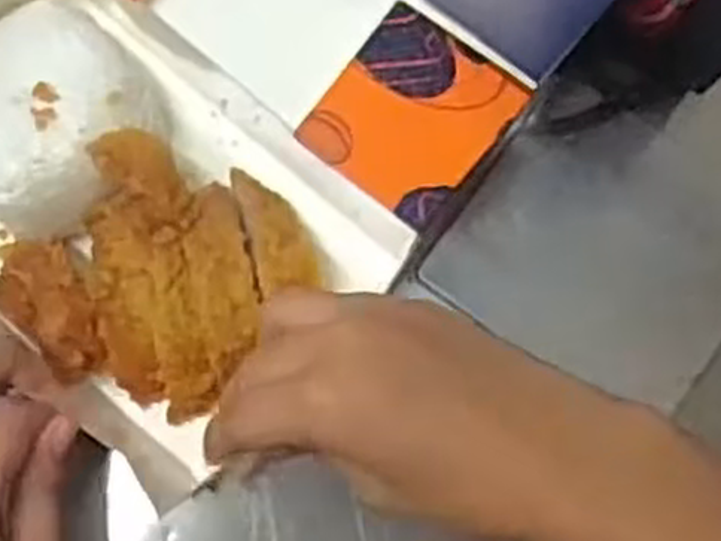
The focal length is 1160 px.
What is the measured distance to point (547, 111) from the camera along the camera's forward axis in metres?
0.460

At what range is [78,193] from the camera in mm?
401

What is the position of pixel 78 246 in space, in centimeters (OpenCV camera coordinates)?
(-10.6, -0.9, 42.4)

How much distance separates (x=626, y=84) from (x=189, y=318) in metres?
0.189

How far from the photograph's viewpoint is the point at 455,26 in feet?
1.180

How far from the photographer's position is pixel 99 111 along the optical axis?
0.399m

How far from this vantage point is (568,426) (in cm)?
31.9

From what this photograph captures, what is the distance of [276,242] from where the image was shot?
413 millimetres

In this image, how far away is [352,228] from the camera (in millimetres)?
441

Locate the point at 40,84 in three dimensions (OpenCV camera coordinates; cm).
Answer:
(-11.3, -6.6, 39.7)

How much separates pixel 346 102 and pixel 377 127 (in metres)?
0.013

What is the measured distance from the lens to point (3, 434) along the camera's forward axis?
1.139 ft

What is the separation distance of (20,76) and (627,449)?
0.233 m

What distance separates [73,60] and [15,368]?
11.2cm

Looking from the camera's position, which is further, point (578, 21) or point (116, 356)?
point (116, 356)

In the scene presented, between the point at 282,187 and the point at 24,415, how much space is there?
14.0 cm

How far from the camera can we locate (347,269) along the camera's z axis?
44.1cm

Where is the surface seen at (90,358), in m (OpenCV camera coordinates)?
(-0.095, 0.031, 0.401)

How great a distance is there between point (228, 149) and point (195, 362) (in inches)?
3.52
